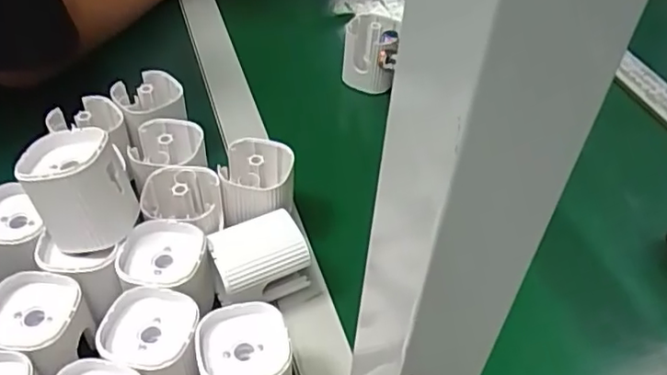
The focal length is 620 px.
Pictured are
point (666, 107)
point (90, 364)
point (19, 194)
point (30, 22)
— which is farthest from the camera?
point (666, 107)

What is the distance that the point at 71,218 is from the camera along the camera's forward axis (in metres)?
0.402

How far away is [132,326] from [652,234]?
1.421 feet

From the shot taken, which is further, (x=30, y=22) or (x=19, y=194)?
(x=30, y=22)

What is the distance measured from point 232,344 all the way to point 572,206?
299 mm

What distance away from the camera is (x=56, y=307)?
38.7 centimetres

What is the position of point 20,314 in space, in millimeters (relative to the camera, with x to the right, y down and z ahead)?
(-193, 78, 381)

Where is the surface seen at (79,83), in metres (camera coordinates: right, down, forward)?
(-0.240, -0.099, 0.585)

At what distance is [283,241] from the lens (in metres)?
0.435

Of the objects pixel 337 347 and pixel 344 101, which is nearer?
pixel 337 347

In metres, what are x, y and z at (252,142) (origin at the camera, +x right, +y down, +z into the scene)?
(-0.064, -0.035, 0.493)

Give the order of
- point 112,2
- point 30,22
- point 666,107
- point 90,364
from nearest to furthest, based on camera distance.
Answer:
point 90,364, point 30,22, point 666,107, point 112,2

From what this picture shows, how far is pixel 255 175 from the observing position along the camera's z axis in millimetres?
470

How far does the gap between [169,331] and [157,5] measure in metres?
0.529

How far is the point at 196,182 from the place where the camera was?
0.474 metres

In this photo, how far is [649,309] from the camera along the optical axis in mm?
515

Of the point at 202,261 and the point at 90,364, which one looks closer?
the point at 90,364

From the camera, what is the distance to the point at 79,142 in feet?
1.368

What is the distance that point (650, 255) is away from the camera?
53.2 centimetres

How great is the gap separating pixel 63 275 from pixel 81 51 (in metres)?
0.263

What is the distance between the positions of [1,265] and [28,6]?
0.233 metres

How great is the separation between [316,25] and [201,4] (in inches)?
6.14

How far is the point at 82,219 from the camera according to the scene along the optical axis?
0.401 m
